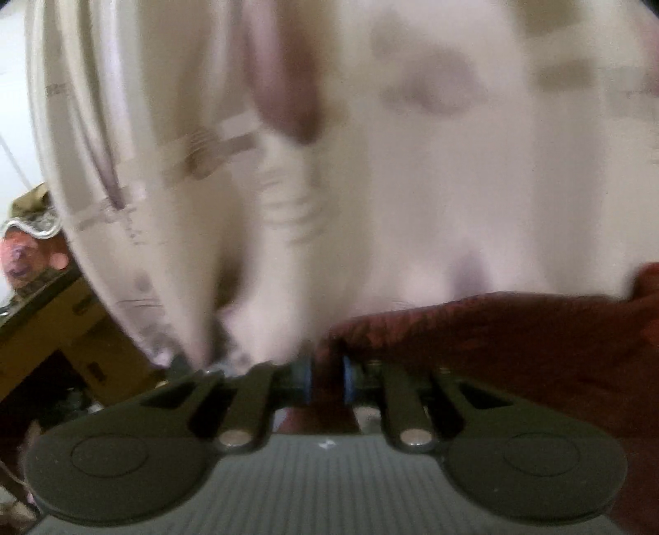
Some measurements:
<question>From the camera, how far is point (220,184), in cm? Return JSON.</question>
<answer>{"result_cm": 45.1}</answer>
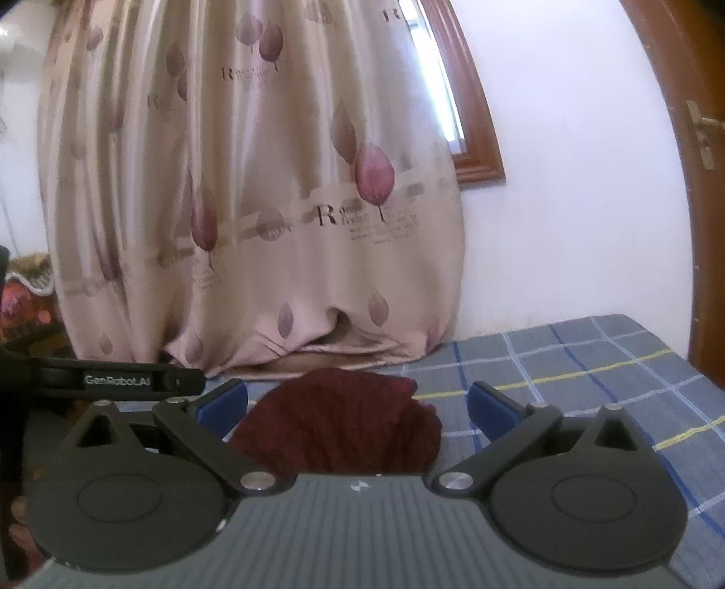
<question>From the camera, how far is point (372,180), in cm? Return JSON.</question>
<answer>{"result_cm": 66.6}</answer>
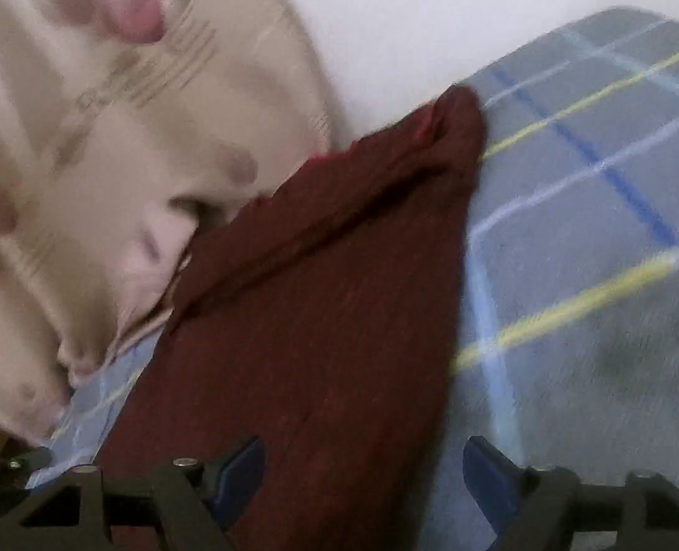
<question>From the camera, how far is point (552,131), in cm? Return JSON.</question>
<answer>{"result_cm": 32.1}</answer>
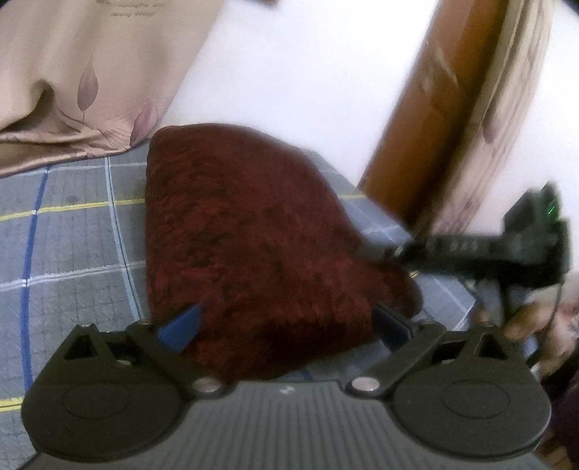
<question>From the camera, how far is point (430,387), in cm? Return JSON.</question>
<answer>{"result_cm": 5.3}</answer>
